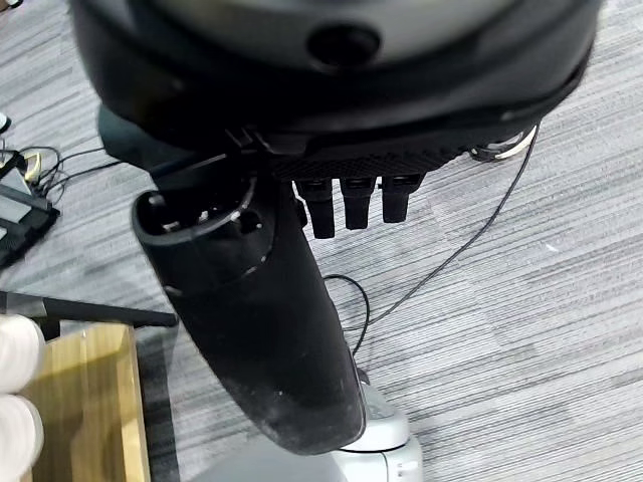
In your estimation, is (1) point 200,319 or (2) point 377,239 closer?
(1) point 200,319

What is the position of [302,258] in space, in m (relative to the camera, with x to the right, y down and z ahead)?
(-0.004, 0.002, 0.074)

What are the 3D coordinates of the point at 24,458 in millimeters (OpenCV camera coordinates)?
(-296, 207, 293)

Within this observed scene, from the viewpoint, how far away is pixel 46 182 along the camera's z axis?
2.646ft

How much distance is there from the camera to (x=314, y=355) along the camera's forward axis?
0.078 m

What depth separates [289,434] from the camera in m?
0.089

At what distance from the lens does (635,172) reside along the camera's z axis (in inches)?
21.09

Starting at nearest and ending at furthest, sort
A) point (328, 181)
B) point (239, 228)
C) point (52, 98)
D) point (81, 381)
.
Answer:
point (239, 228)
point (328, 181)
point (81, 381)
point (52, 98)

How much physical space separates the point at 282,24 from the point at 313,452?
11.2 cm

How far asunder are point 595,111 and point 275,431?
79.4cm

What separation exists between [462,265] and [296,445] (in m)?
0.551

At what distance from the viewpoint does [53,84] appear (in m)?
0.918

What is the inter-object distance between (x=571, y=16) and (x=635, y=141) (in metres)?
0.758

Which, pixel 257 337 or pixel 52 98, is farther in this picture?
pixel 52 98

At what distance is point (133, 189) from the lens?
754 millimetres

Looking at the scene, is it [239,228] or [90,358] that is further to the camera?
[90,358]

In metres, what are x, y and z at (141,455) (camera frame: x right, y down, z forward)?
(-0.275, 0.313, 0.462)

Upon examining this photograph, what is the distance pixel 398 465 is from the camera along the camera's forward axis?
0.288 m

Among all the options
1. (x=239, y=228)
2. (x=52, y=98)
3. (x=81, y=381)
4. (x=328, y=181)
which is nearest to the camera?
(x=239, y=228)

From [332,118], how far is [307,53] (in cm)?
1.1

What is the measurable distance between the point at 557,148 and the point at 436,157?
0.689 metres

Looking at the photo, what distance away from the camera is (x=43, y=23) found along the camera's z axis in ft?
3.392

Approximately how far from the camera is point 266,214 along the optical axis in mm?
65
